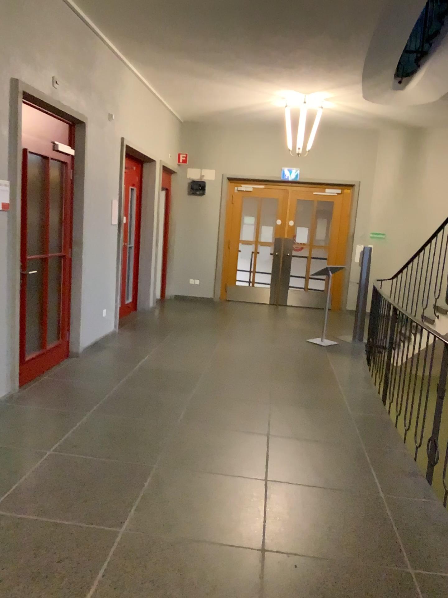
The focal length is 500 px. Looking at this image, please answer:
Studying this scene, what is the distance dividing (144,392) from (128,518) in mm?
1834

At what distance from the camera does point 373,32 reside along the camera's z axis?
4523mm

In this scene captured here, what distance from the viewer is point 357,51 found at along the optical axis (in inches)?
193

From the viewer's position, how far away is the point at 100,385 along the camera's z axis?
173 inches

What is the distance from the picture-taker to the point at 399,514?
2.74 metres

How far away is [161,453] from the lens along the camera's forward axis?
323 centimetres

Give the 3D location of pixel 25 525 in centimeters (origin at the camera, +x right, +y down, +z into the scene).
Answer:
(-94, 111, 239)

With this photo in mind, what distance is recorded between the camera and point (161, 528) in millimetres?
2459

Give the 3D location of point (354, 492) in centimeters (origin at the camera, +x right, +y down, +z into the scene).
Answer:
(77, 117, 292)

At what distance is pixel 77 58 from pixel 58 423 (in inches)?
134

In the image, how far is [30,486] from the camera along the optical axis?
2725mm

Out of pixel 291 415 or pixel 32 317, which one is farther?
pixel 32 317

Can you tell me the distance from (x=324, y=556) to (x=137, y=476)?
113 cm

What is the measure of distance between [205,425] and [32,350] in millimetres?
1735

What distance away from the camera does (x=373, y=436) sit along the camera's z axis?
12.3 ft

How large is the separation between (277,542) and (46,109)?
381 centimetres

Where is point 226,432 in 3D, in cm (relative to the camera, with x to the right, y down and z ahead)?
(2, 101, 363)

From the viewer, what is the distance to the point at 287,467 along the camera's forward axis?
10.4 ft

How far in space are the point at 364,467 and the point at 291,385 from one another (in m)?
1.58
